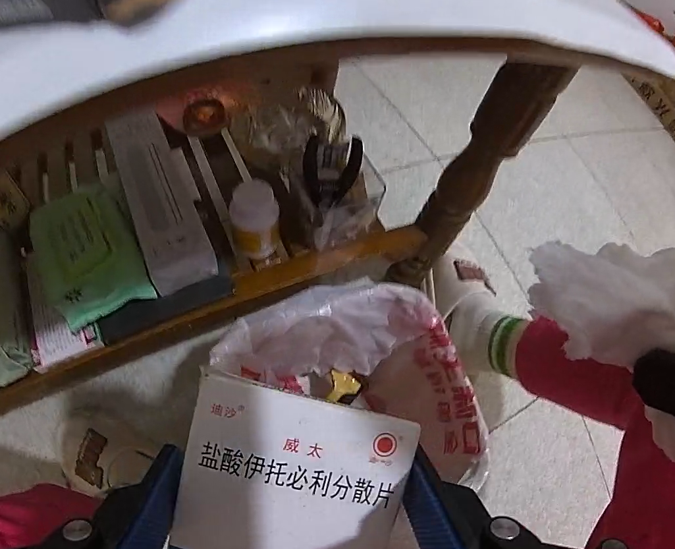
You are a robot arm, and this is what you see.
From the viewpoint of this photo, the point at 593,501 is five hundred fifty millimetres away.
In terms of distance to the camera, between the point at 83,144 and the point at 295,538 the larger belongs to the point at 83,144.
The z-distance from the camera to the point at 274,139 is five hundred ten millimetres.
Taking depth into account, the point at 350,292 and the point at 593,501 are six hundred thirty-one millimetres apart.
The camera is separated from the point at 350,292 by three hundred eighty millimetres.
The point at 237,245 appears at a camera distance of four hundred fourteen millimetres.
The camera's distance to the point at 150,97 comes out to ninety-three millimetres.
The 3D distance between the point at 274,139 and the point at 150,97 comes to four hundred thirty-seven millimetres.
